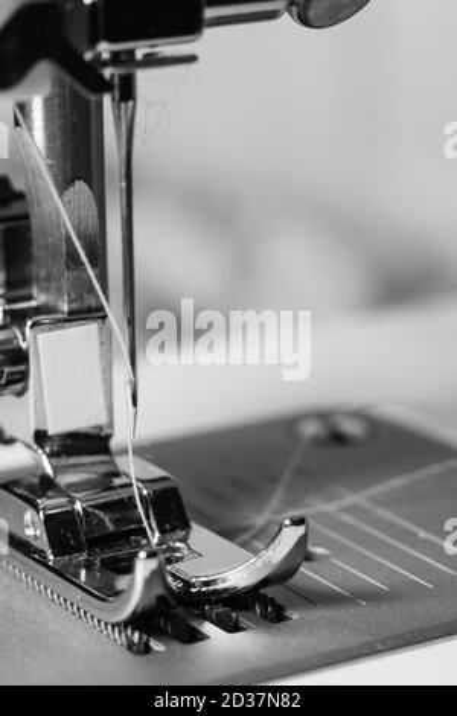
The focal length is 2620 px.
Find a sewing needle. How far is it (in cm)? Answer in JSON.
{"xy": [128, 214], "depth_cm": 23.5}
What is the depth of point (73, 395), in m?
0.25
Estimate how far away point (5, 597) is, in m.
0.24
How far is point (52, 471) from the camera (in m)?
0.25
